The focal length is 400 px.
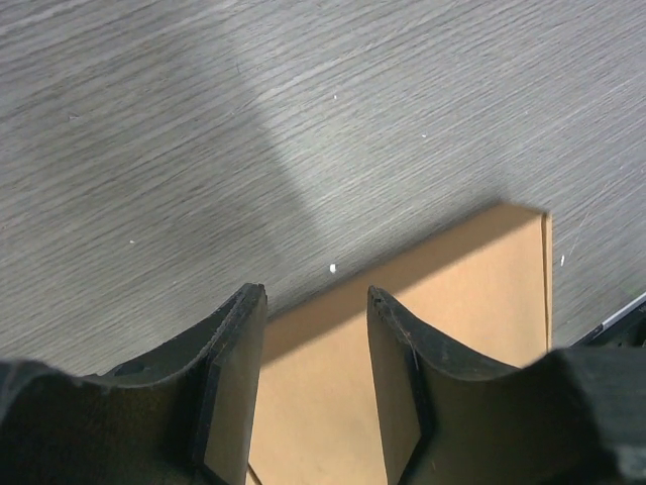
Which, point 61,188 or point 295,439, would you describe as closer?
point 61,188

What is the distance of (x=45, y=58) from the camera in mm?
130

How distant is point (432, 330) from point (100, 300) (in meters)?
0.139

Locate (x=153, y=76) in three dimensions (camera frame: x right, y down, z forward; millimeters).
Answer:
(-63, -62, 145)

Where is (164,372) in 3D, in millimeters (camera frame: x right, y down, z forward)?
(-28, 22, 69)

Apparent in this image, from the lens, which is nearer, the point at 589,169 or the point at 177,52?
the point at 177,52

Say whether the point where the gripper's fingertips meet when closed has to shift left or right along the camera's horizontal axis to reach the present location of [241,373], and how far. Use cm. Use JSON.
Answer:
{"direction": "left", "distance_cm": 1.8}

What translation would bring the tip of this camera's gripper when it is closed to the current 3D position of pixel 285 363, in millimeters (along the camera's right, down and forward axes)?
(-14, 35, 30)

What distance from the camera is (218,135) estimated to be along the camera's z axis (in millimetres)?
161

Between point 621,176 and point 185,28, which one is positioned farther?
point 621,176

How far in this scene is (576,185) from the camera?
26.3 centimetres

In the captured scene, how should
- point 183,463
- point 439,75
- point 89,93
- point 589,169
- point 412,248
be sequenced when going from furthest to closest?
1. point 589,169
2. point 412,248
3. point 439,75
4. point 89,93
5. point 183,463

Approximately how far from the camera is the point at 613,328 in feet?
1.146

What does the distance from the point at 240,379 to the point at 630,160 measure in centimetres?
31.0

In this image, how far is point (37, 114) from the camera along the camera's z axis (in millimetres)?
135

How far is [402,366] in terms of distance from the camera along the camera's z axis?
0.084 m

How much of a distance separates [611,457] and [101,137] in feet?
0.541

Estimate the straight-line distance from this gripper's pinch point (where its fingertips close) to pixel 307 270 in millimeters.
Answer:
53

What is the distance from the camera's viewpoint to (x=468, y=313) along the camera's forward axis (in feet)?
0.726

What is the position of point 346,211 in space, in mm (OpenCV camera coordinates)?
(11, -16, 199)

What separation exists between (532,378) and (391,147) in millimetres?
168

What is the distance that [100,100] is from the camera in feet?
0.461

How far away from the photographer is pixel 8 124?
133mm

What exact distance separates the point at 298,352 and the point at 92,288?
0.300ft

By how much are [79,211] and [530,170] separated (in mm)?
240

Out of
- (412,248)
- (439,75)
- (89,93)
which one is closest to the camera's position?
(89,93)

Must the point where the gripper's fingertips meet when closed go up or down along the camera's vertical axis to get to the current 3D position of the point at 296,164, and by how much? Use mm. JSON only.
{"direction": "up", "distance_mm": 54}
